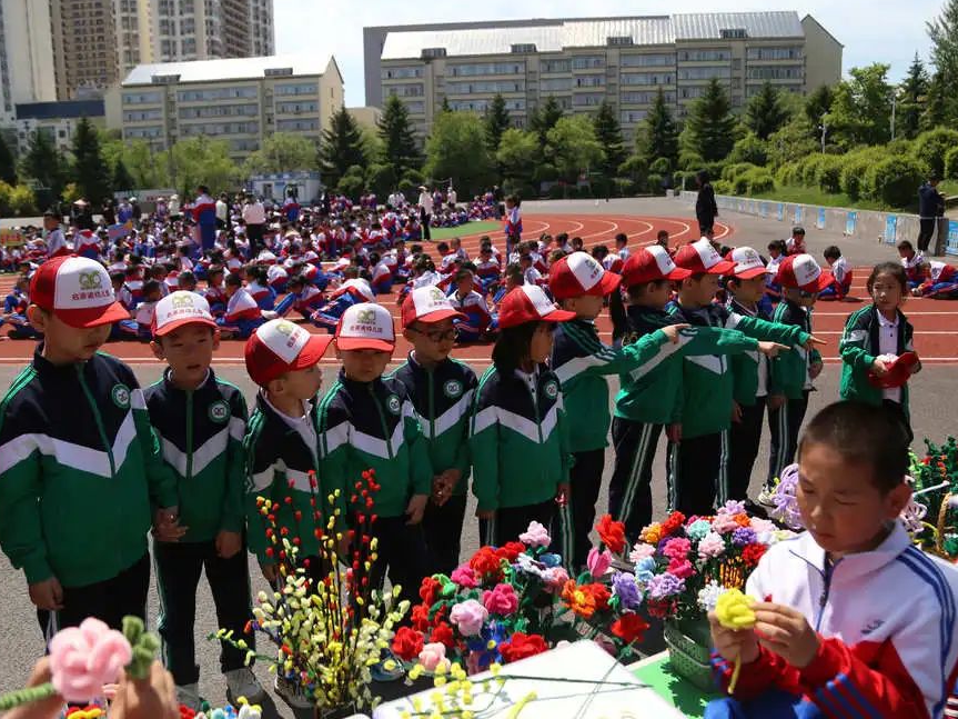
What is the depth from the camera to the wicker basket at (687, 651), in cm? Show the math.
Edge pixels: (695, 619), (704, 692)
Physical size across the view: about 21.0 cm
Size in the image = sqrt((704 - 695)^2 + (692 - 619)^2) = 74 px
Focal length: about 860 px
Distance = focal length * physical size / size in the image = 860 * 21.0 / 74 = 244.1 cm
